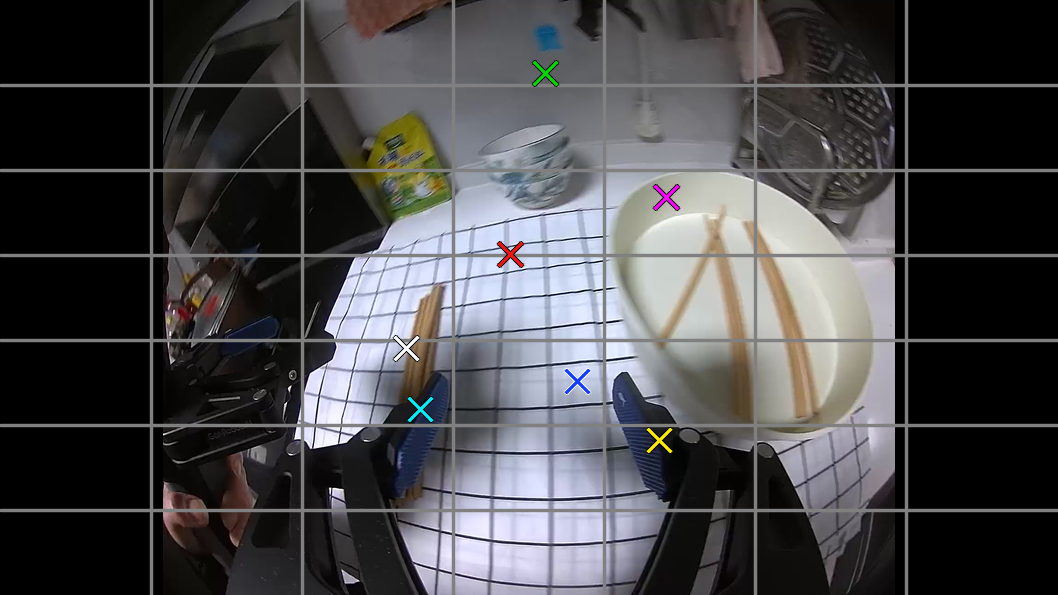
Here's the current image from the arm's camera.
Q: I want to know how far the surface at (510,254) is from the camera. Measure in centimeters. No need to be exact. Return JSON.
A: {"value_cm": 34}
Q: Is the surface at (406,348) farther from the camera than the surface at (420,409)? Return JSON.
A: {"value": true}
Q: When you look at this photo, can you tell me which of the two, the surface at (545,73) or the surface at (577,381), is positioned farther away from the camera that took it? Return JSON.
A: {"value": "surface at (545,73)"}
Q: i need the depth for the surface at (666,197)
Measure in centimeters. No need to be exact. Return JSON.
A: {"value_cm": 27}
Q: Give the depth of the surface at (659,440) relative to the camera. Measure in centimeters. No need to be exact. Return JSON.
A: {"value_cm": 7}
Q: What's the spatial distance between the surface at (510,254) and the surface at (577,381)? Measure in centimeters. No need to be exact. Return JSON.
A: {"value_cm": 18}
